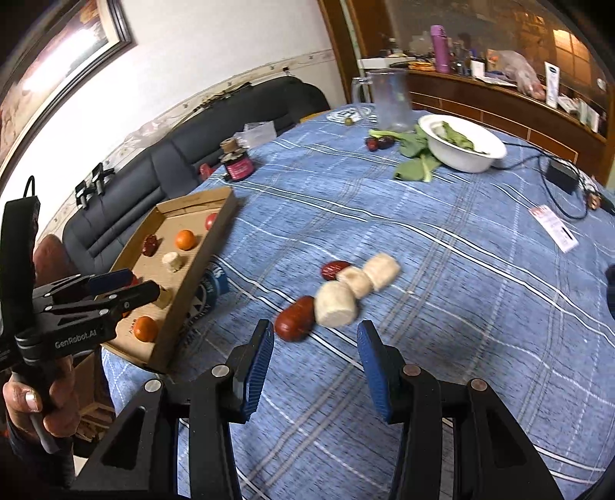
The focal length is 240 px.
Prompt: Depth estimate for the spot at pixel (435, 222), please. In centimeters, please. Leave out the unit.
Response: 25.5

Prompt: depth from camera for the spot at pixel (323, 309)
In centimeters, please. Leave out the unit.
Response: 19.5

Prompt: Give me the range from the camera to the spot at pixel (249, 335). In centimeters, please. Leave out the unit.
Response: 22.0

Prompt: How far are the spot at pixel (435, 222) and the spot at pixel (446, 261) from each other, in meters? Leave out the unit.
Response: 0.061

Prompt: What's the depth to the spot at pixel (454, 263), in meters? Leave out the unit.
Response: 0.214

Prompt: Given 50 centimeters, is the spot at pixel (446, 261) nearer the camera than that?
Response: Yes

